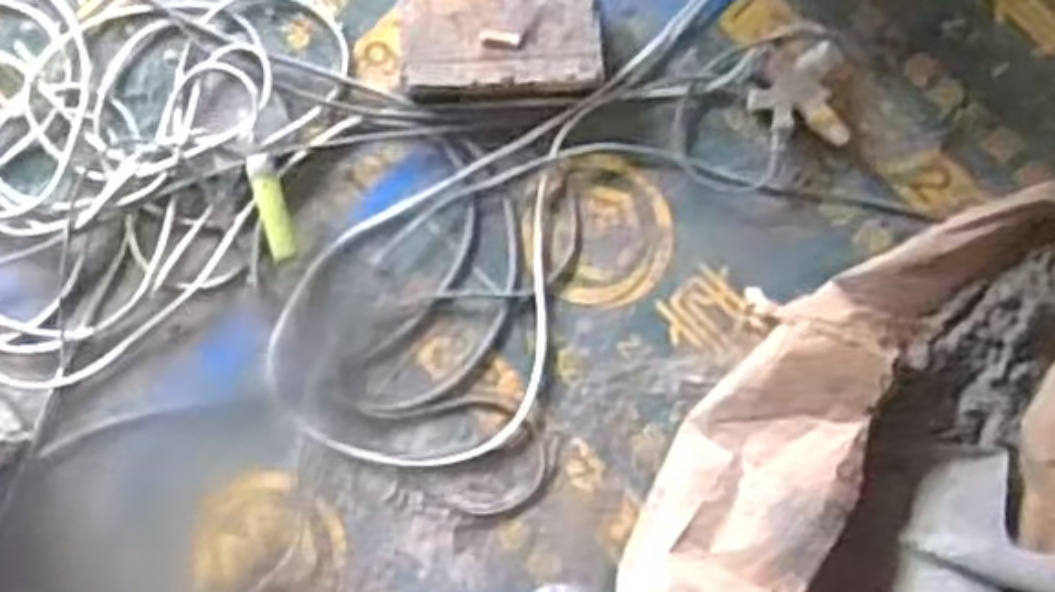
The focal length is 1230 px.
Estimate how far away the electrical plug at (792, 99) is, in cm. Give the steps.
Endpoints: (825, 36), (826, 143)
True size ≈ 11.2 cm
Size in pixels = √((826 − 825)² + (143 − 36)²) = 107 px
Distance = focal length × true size ÷ size in pixels = 1230 × 11.2 ÷ 107 = 128.7 cm
